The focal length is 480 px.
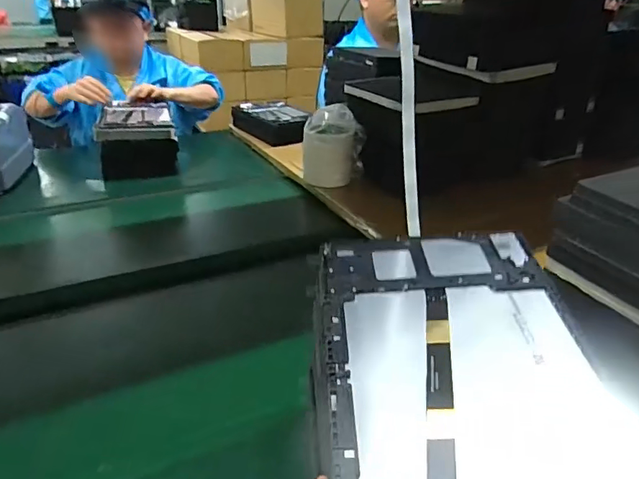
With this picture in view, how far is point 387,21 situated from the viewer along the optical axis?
142.0 centimetres

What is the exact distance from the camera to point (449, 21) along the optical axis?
95.2cm

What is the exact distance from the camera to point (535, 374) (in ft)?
0.871

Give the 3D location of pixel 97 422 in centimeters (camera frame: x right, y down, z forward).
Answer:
(-21.5, 17.8, 46.5)

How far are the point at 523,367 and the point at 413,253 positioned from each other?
0.114 metres

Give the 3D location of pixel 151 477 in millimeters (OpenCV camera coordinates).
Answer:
(-143, 204, 410)

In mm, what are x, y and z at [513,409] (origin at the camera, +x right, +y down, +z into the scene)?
(100, 88, 249)

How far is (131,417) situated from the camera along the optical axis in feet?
1.542

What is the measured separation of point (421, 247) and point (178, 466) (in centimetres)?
28.3

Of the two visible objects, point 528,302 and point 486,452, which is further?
point 528,302

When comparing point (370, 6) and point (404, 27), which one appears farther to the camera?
point (370, 6)

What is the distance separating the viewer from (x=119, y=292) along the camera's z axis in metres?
0.656

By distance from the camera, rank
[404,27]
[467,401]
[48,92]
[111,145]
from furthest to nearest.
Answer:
[48,92] → [111,145] → [404,27] → [467,401]

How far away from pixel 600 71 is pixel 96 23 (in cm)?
114.6

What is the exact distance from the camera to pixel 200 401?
48.9 cm

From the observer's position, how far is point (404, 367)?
0.273 m

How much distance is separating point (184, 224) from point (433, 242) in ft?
2.555

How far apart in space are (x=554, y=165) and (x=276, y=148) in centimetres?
60.5

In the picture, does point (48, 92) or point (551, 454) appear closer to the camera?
point (551, 454)

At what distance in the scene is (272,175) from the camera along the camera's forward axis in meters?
1.095

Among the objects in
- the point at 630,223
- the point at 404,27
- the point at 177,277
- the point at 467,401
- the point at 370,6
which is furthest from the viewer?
the point at 370,6

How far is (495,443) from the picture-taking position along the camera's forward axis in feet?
0.774

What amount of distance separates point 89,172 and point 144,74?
0.316 m
